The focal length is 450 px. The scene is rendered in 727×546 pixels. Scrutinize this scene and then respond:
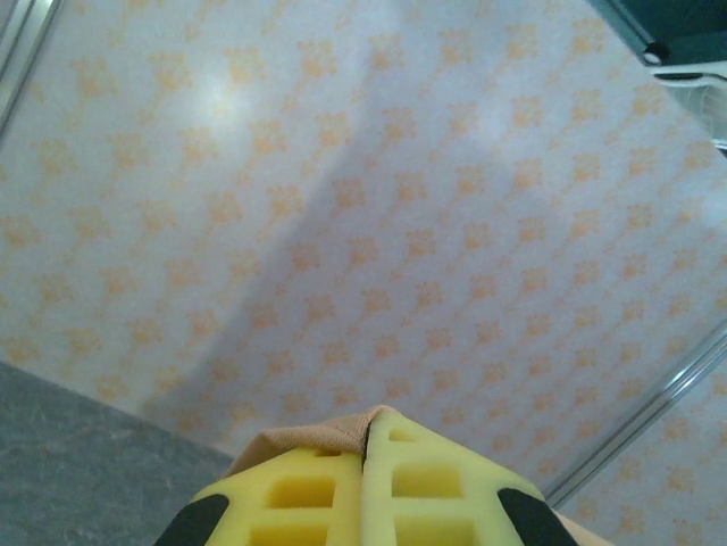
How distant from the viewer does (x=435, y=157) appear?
0.662m

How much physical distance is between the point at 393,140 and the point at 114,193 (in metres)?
0.401

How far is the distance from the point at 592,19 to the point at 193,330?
0.746 meters

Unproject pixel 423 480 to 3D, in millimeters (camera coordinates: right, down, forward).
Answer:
(10, 32, 69)

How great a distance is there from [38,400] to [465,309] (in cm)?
69.9

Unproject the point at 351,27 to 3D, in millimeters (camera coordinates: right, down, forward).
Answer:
(-8, -319, 576)

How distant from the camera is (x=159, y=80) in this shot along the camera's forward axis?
1.874ft

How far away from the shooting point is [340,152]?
0.640 metres

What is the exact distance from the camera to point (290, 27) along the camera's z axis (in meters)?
0.566

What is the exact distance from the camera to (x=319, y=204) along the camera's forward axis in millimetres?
667

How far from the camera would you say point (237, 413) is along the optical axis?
0.800 metres

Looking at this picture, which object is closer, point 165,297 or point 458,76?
point 458,76

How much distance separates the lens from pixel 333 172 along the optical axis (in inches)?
25.59

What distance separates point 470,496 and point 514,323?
79.3 cm

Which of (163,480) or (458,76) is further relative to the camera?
(163,480)

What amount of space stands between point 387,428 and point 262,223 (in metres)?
0.613

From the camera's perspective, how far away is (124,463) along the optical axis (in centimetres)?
68.8

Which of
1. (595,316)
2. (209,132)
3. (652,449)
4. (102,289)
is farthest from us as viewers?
(652,449)

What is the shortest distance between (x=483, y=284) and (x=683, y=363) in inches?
19.11

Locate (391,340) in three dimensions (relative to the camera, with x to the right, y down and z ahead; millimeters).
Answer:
(58, 116, 783)

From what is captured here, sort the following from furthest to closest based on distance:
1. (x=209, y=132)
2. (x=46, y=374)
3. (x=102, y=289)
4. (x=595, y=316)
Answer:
1. (x=595, y=316)
2. (x=46, y=374)
3. (x=102, y=289)
4. (x=209, y=132)

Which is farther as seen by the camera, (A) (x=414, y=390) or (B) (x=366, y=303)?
(A) (x=414, y=390)

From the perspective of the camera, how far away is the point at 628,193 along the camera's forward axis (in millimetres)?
729
